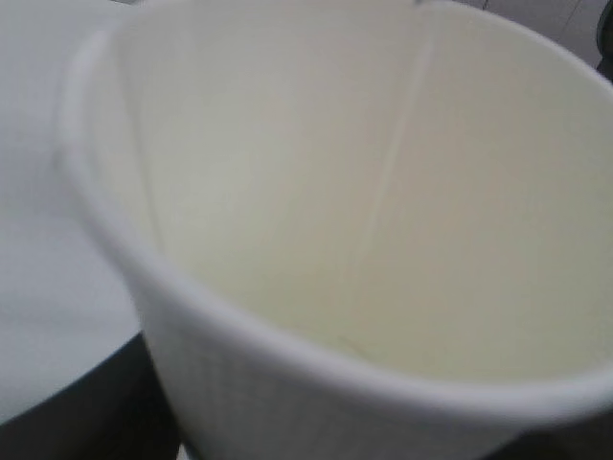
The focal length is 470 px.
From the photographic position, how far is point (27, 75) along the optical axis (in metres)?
0.38

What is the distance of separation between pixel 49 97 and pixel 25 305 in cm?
20.0

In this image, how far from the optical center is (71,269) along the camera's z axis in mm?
254

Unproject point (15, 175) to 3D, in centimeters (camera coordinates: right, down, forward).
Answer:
(-18.2, -2.4, 29.8)

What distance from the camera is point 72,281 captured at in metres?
0.25

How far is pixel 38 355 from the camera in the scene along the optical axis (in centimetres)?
21.6

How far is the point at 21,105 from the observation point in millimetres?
353

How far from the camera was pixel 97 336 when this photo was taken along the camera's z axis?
0.751 feet

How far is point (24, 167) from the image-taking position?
30.5cm

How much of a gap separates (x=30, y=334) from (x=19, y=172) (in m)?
0.13

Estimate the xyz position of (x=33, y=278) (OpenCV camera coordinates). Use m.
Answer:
(-0.141, 0.033, 0.246)

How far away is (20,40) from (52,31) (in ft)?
0.11

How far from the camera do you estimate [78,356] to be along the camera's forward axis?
8.66 inches

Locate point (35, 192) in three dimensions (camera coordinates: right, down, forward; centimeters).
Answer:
(-16.6, -1.4, 29.1)

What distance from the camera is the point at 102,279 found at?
0.25m
